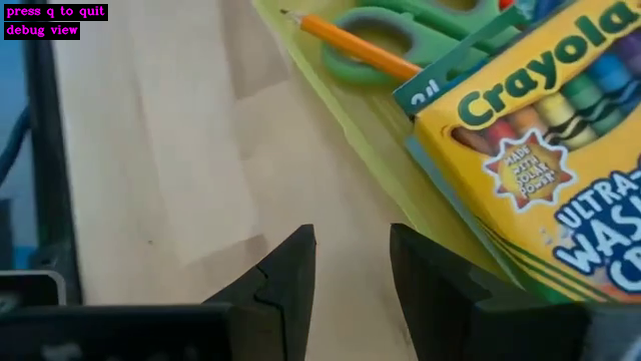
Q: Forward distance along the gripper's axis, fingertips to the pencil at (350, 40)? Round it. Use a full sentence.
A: Moving straight along its axis, the tool tip reaches the level of the pencil at (350, 40) after 6 cm.
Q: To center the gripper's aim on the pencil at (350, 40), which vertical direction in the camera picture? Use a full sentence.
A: For the jaws to point directly at the pencil at (350, 40), the camera frame direction is up.
